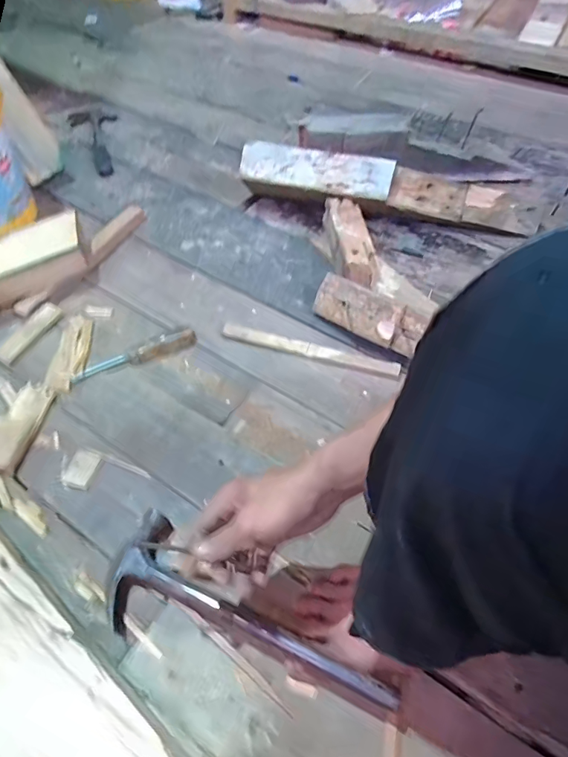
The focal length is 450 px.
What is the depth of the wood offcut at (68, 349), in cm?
72.3
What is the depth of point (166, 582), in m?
0.458
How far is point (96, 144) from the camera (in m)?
1.129
